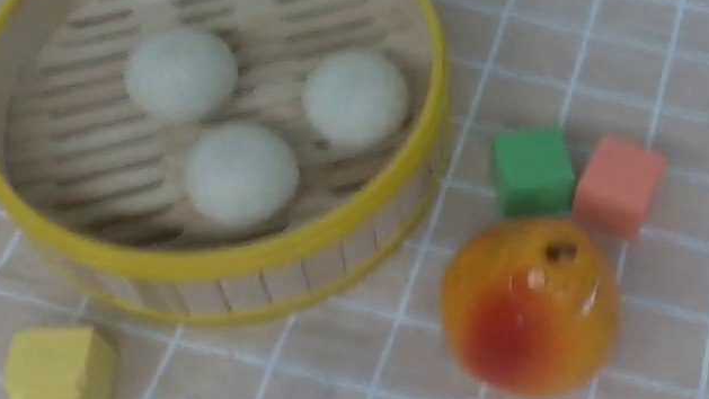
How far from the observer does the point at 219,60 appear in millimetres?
515

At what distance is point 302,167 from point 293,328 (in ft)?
0.253

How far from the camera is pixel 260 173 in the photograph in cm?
47.6

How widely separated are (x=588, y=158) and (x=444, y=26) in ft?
0.394

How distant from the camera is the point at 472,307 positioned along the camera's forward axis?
42.9 centimetres

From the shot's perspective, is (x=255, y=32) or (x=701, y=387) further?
(x=255, y=32)

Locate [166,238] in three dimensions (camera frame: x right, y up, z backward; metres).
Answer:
(-0.087, -0.018, -0.494)

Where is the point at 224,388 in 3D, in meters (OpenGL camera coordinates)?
(-0.058, -0.086, -0.487)

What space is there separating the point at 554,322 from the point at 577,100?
17.7cm

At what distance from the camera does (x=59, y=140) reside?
20.85 inches

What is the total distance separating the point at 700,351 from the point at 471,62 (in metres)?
0.203

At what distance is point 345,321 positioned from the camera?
498 mm

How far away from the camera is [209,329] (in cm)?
50.3

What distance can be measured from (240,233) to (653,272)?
0.199 meters

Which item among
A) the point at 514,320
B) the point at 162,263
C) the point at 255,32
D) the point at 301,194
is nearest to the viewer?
the point at 514,320

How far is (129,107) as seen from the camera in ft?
1.742

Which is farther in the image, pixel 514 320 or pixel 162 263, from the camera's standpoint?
pixel 162 263

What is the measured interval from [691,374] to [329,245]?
0.177 m

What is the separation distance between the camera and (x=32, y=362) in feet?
1.526

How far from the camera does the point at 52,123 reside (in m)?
0.534

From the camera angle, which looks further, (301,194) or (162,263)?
(301,194)

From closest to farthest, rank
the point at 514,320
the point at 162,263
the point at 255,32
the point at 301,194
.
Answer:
the point at 514,320, the point at 162,263, the point at 301,194, the point at 255,32

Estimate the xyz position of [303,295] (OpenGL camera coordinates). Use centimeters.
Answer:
(-2.3, -4.5, -49.0)
